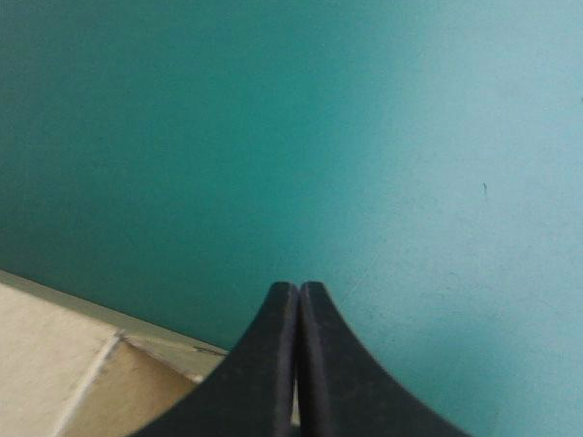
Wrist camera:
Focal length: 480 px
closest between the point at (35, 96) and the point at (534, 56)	point at (534, 56)
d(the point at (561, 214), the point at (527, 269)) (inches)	1.7
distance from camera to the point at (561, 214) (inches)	12.4
